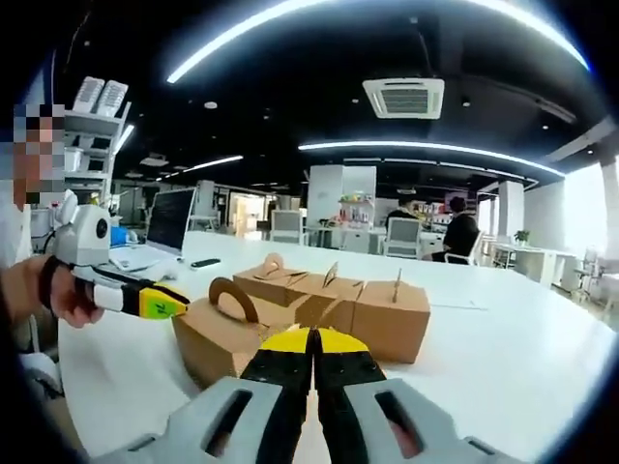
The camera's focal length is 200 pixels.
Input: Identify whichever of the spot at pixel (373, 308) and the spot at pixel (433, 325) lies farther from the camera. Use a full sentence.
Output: Of the spot at pixel (373, 308) and the spot at pixel (433, 325), the more remote from the camera is the spot at pixel (433, 325).
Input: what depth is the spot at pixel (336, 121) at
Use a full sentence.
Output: The z-distance from the camera to the spot at pixel (336, 121) is 2.99 m.
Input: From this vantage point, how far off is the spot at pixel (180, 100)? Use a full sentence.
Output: The estimated depth of the spot at pixel (180, 100) from the camera is 2.13 m.
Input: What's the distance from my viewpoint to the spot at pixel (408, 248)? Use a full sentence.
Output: The range from the camera to the spot at pixel (408, 248) is 2.42 m.
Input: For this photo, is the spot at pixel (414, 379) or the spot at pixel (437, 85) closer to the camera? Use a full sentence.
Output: Comparing the spot at pixel (414, 379) with the spot at pixel (437, 85), the nearer to the camera is the spot at pixel (414, 379).
